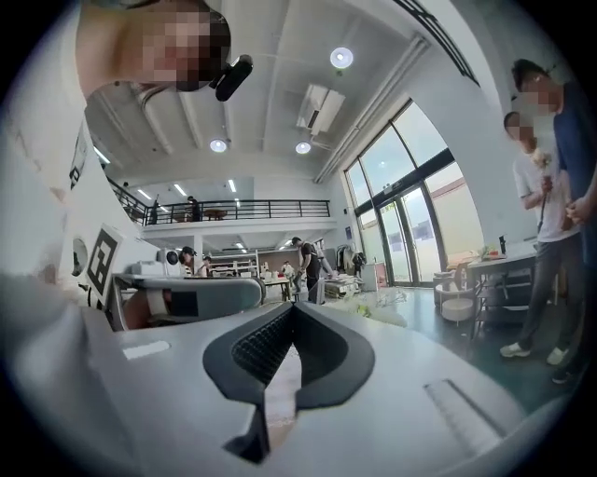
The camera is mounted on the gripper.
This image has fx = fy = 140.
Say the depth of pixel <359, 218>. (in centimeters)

roughly 461.7 cm

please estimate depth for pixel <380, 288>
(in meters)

roughly 3.395 m

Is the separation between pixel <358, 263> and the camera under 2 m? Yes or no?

no

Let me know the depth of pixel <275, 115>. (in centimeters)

roughly 388.0 cm

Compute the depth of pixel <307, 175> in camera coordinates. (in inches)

roughly 233.0 in

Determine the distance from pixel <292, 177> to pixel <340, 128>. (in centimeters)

roughly 275.3 cm

